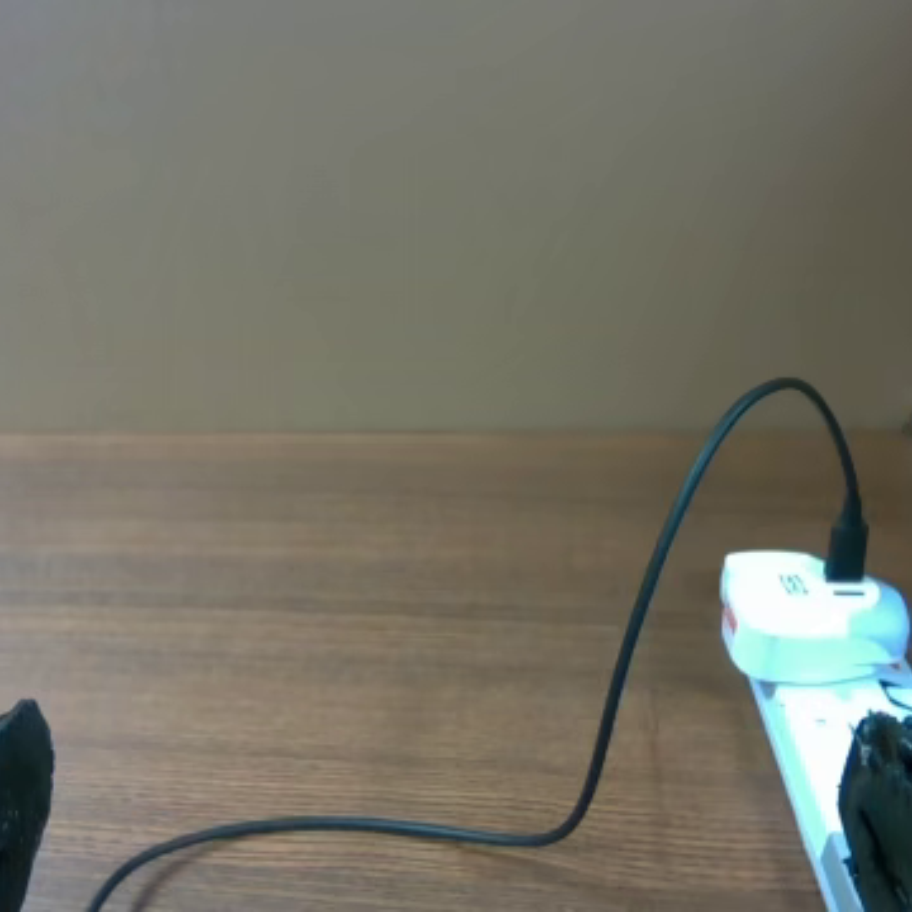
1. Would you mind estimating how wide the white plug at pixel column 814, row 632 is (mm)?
70
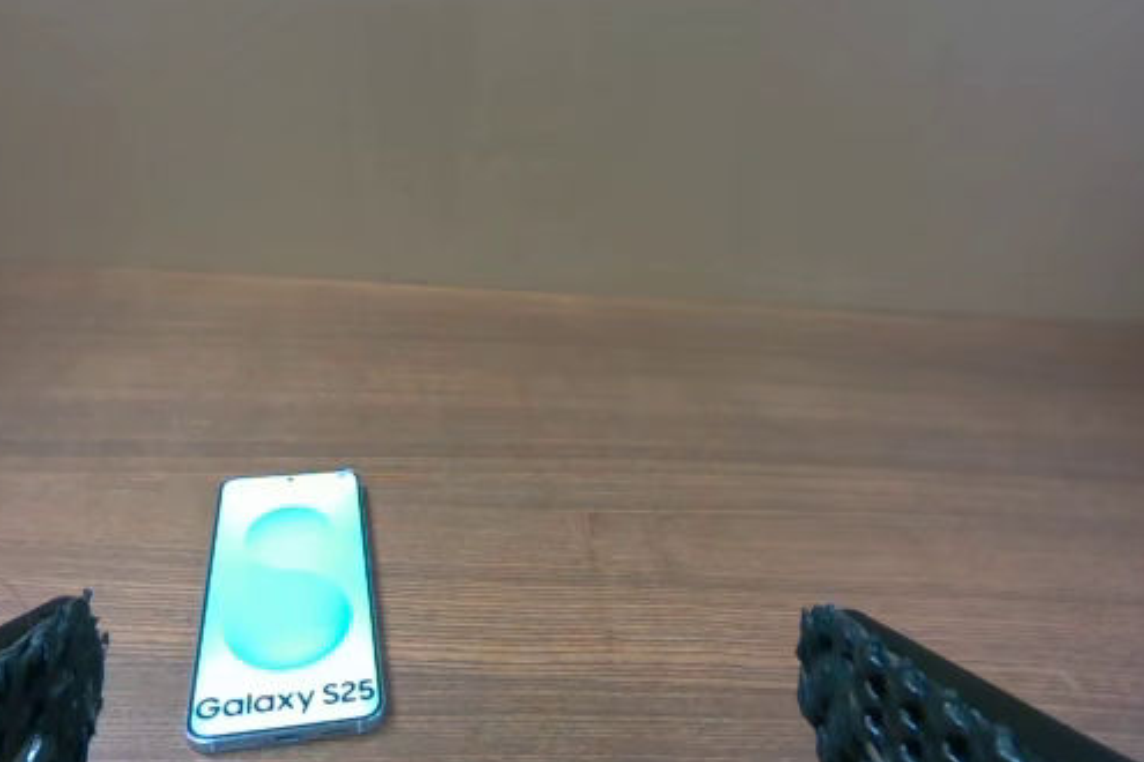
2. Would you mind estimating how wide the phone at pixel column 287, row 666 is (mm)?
69
